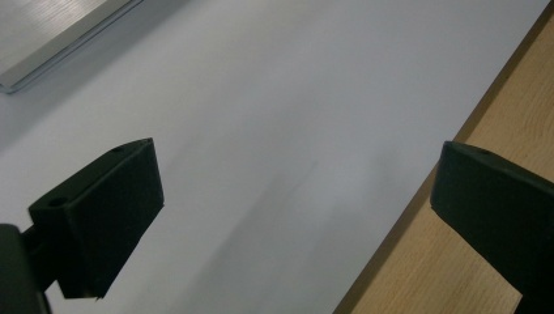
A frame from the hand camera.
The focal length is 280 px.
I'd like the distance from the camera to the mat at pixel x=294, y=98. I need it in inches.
The depth is 6.4 inches.

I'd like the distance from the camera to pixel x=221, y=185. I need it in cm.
The depth is 14.4 centimetres.

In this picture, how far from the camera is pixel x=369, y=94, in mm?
It's roughly 158 millimetres from the lens.

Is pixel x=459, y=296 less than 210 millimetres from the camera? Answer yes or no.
Yes.

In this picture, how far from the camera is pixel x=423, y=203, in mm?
About 141 millimetres.

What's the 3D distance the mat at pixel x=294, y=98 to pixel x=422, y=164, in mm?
Around 76 millimetres, point to point.

